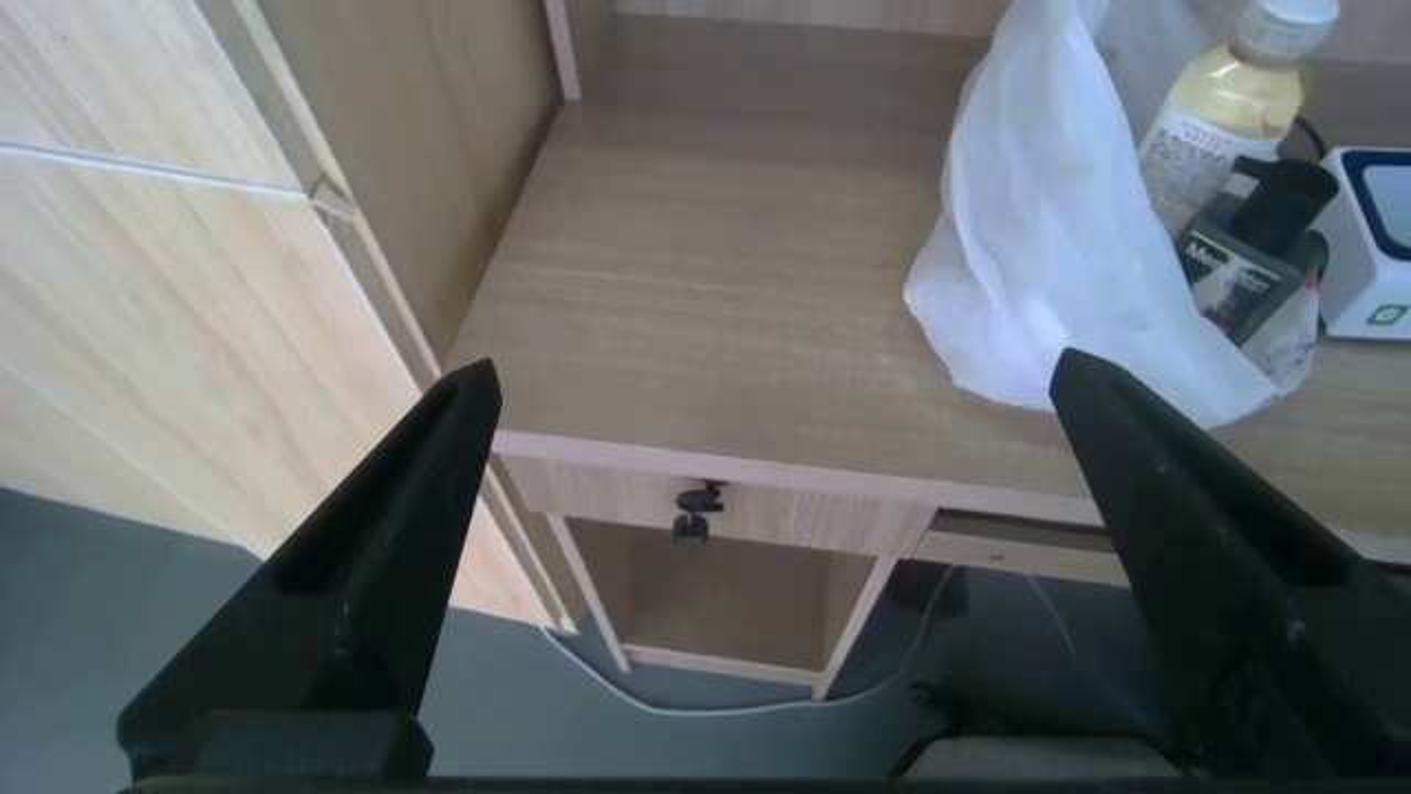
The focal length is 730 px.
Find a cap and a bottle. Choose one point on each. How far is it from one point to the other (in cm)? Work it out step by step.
Cap: at (1286, 40), depth: about 35.2 cm
Bottle: at (1237, 98), depth: about 37.4 cm
Offset in the image plane: about 1.9 cm
Depth offset = 37.4 - 35.2 = 2.2 cm
Distance = sqrt(offset in the image plane^2 + depth offset^2) = sqrt(1.9^2 + 2.2^2) = 2.9 cm
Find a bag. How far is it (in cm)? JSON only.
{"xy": [1046, 272], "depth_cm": 38.4}
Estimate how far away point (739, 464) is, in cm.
41.2
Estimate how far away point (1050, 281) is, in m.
0.383
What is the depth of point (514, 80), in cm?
53.0
